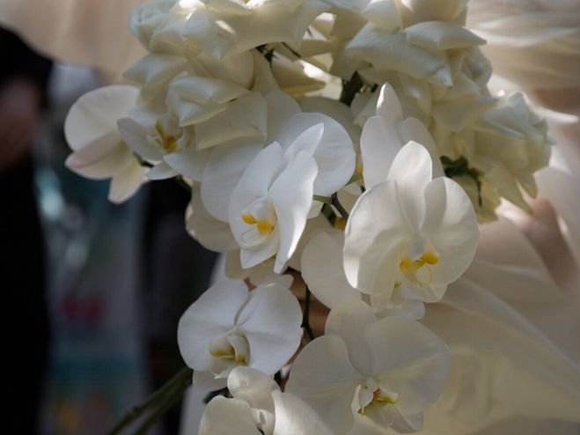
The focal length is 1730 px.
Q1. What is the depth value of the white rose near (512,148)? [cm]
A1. 130.3 centimeters

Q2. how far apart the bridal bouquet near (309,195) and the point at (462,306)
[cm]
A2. 26.4 centimeters

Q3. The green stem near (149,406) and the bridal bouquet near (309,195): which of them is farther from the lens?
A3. the green stem

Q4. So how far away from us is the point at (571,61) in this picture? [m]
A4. 1.509 meters

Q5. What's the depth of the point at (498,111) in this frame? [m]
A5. 1.309 meters

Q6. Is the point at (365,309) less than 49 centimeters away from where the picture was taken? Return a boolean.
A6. false

